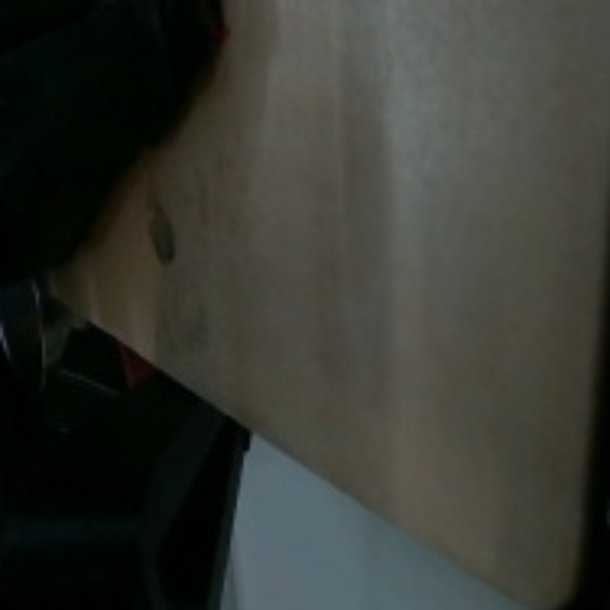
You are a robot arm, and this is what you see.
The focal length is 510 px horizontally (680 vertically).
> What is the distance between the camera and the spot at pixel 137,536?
7.3cm
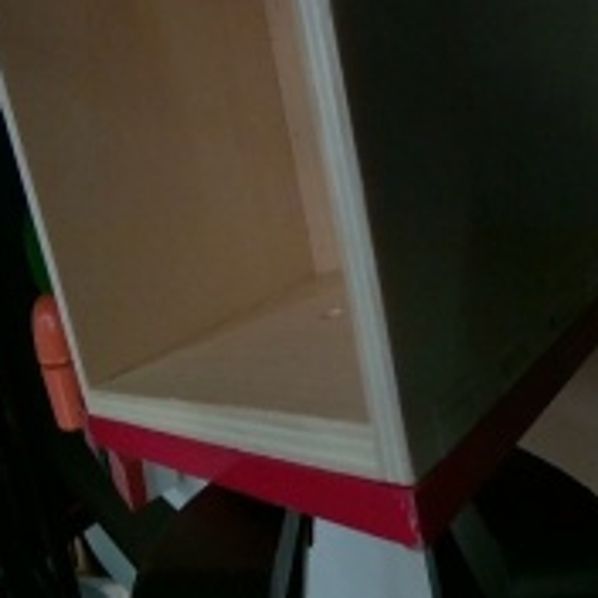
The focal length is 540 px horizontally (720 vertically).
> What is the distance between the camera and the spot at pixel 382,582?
20.3cm
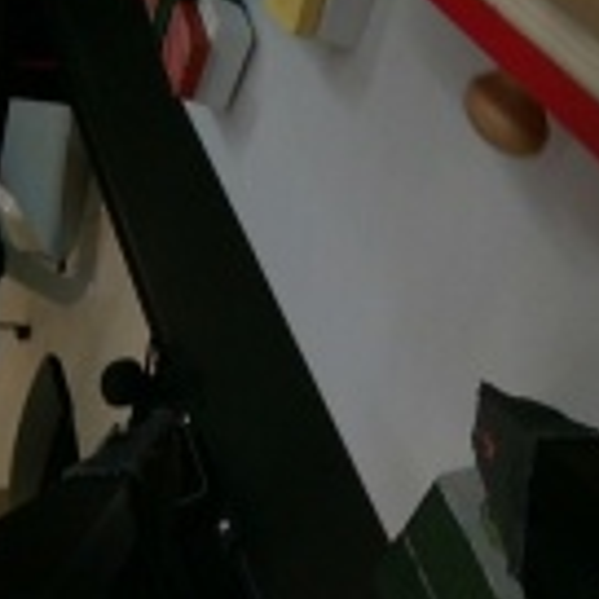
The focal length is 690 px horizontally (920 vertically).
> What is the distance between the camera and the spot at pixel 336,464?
29.9cm
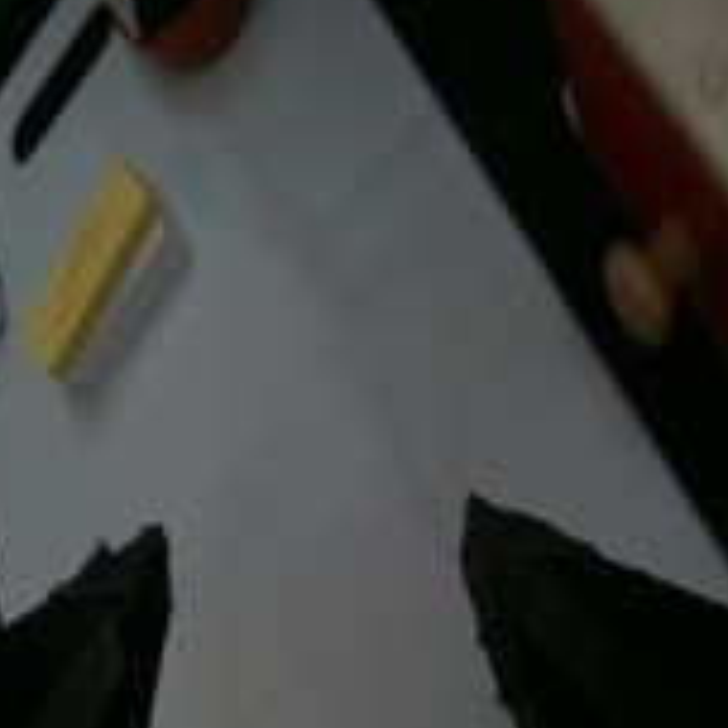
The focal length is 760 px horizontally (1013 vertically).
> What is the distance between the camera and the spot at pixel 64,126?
37.5cm
